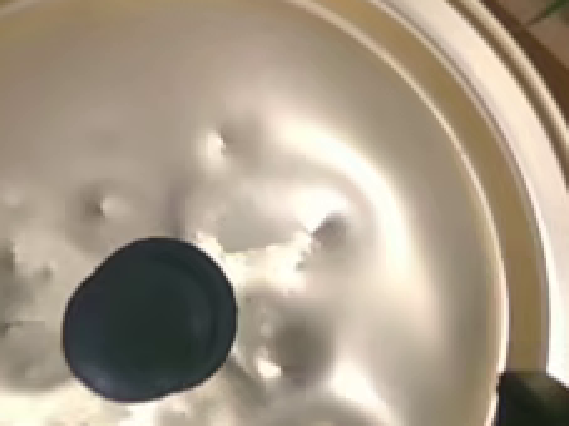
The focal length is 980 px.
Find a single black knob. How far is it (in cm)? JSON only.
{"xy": [154, 322], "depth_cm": 15.2}
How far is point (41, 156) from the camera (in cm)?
18.2
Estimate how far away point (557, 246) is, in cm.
18.5
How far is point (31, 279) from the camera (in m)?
0.178
